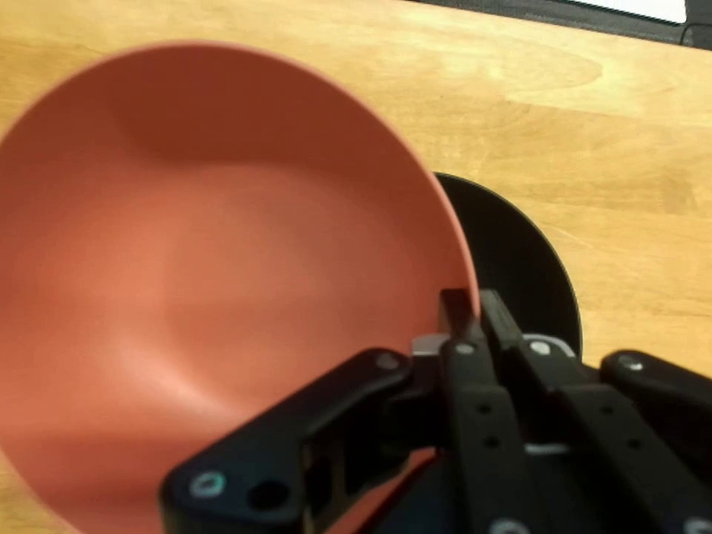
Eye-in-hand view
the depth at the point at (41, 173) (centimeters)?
17.2 cm
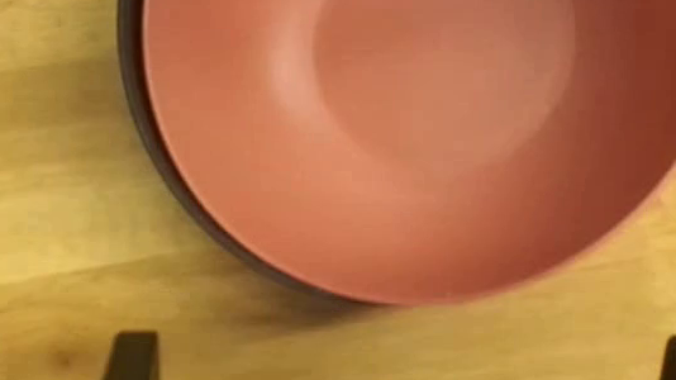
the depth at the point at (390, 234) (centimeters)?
31.1 cm
